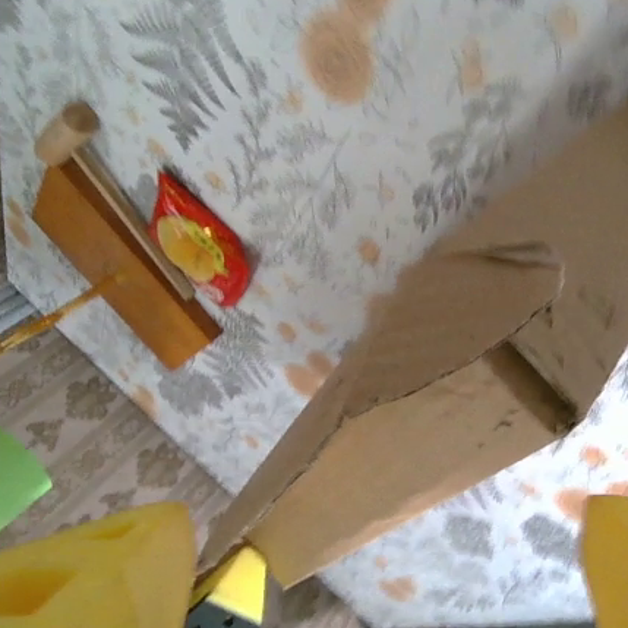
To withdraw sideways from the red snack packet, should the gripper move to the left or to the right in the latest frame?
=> right
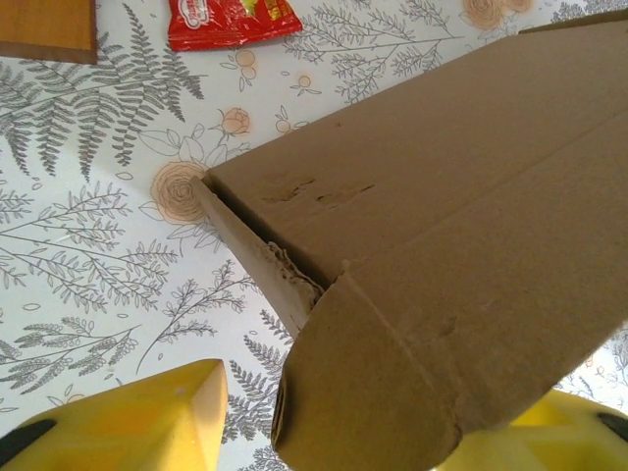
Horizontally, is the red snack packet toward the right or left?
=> left
